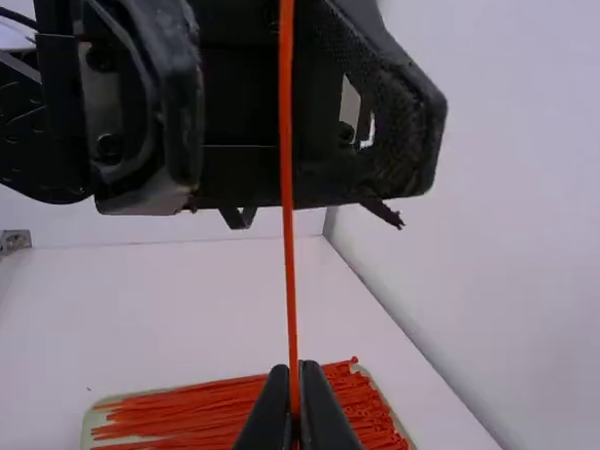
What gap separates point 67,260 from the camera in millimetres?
734

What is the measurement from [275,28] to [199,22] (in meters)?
0.021

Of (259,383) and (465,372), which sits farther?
(465,372)

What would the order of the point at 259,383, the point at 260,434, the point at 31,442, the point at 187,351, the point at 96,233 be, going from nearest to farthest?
1. the point at 260,434
2. the point at 31,442
3. the point at 259,383
4. the point at 187,351
5. the point at 96,233

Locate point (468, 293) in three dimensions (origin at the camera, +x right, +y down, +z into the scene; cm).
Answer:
(24.7, 10.0, 59.0)

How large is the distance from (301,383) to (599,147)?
485mm

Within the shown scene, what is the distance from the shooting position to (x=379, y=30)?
84 millimetres

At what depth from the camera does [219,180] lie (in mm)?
124

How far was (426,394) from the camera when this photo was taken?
1.884ft

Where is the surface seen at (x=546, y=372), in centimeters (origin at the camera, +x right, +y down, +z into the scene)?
(29.5, 17.6, 47.7)

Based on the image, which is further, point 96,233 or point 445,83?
point 96,233

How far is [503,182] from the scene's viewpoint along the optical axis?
1.764 feet

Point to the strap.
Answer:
(288, 191)

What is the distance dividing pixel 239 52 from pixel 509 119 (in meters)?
0.513

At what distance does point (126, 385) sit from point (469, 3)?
71.0 cm

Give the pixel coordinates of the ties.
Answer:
[220,427]

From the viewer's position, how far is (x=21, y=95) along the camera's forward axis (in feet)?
0.570

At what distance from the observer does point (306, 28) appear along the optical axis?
0.110m

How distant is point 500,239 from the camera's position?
542mm
